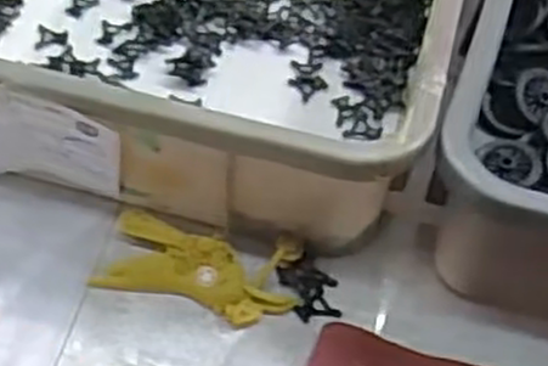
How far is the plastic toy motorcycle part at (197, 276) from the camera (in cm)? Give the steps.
Edge pixels: (110, 264), (296, 304)
Physical size ~ 10.2 cm
Size in pixels = sqrt((296 - 110)**2 + (304 - 264)**2) = 190 px
Focal length ~ 930 px
Depth = focal length * physical size / size in pixels = 930 * 10.2 / 190 = 49.9 cm
